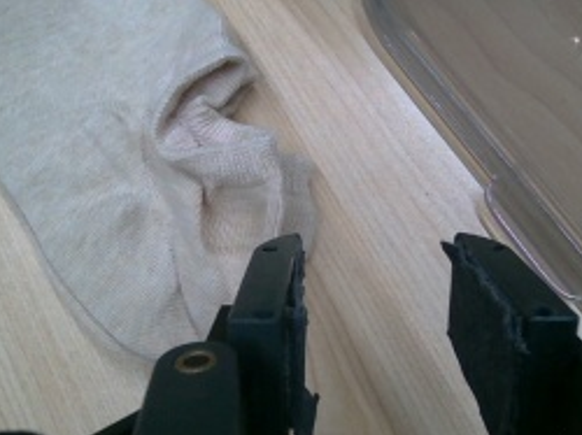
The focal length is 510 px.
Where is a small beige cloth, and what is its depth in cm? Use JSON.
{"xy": [103, 68], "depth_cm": 17.2}
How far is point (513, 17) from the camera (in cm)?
17.6
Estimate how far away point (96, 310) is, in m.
0.15
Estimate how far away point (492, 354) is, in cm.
7.8
